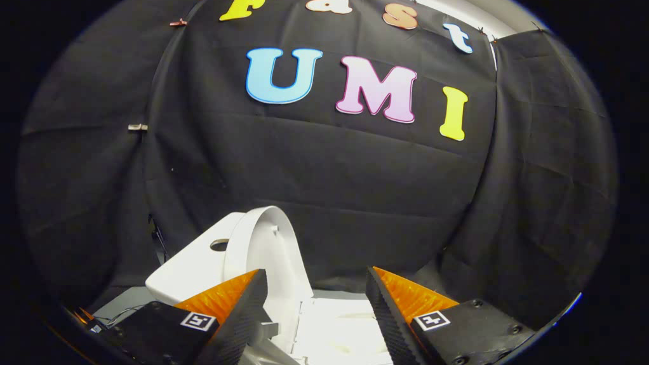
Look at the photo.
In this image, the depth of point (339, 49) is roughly 74.8 cm.
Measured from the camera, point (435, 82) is 79.2 cm away.
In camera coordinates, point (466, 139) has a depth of 85.5 cm.
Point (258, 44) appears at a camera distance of 71.6 cm.
